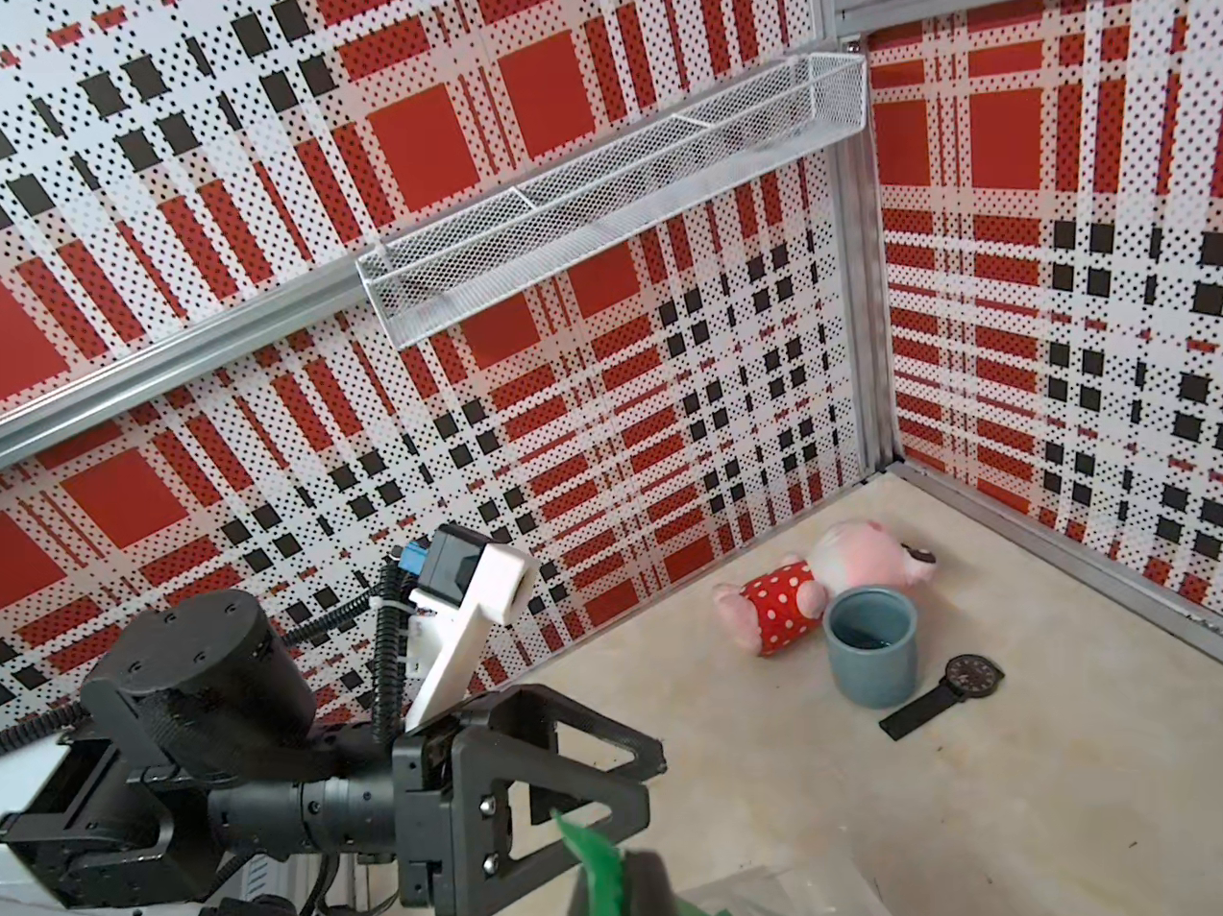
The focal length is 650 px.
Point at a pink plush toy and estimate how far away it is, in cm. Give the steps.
Pixel: (772, 611)
Endpoints: (725, 628), (899, 543)
Span in pixels = sqrt((899 - 725)^2 + (628 - 543)^2) = 194 px
Physical span: about 17.7 cm
Depth = focal length * physical span / span in pixels = 650 * 17.7 / 194 = 59.3 cm
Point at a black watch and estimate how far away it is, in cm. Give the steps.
Pixel: (970, 679)
Endpoints: (881, 720), (995, 664)
Span in pixels = sqrt((995 - 881)^2 + (720 - 664)^2) = 127 px
Physical span: about 10.9 cm
Depth = focal length * physical span / span in pixels = 650 * 10.9 / 127 = 55.8 cm
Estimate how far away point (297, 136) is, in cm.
50.4
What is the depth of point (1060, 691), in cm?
53.0
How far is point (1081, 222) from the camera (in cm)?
51.2
